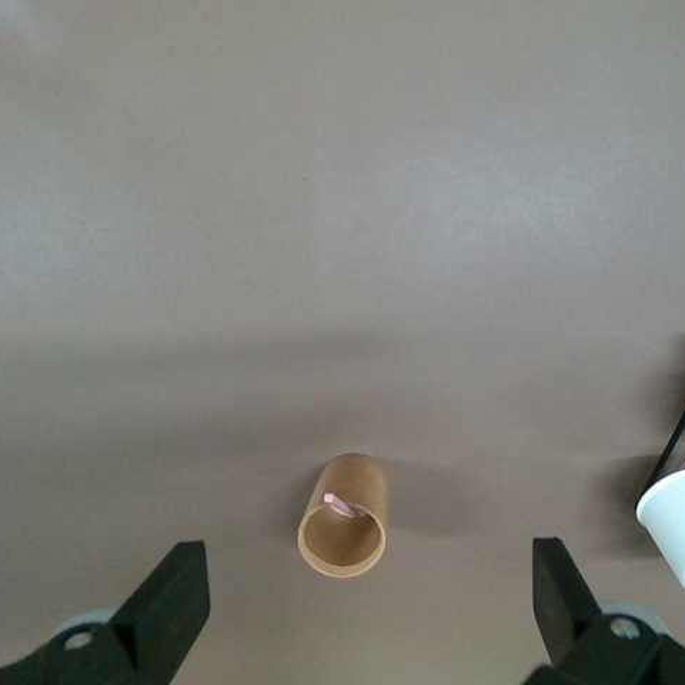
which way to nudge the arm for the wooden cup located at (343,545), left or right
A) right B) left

B

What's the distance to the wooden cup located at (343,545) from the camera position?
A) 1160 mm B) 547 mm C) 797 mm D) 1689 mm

B

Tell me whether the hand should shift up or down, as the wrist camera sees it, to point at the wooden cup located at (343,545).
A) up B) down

B

